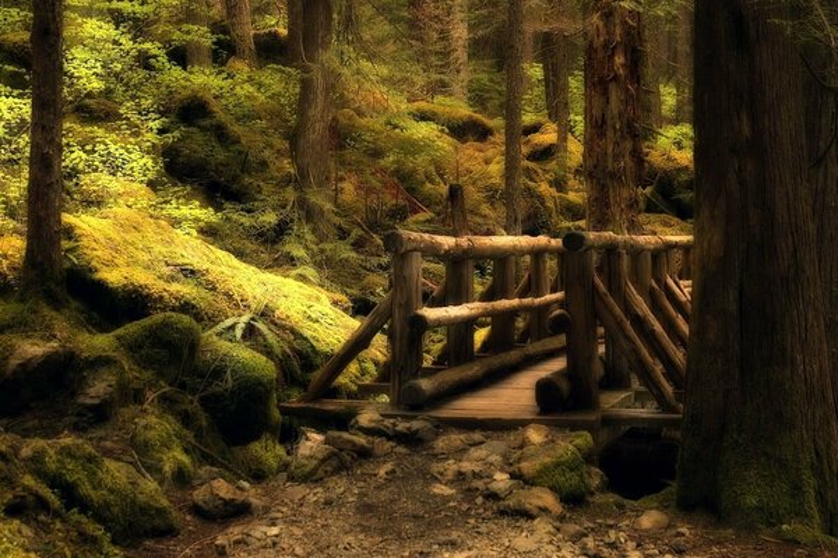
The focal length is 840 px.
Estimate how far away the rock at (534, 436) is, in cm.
649.6
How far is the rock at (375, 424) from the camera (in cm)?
678.9
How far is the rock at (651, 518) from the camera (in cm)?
550.0
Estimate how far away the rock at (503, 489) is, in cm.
573.4
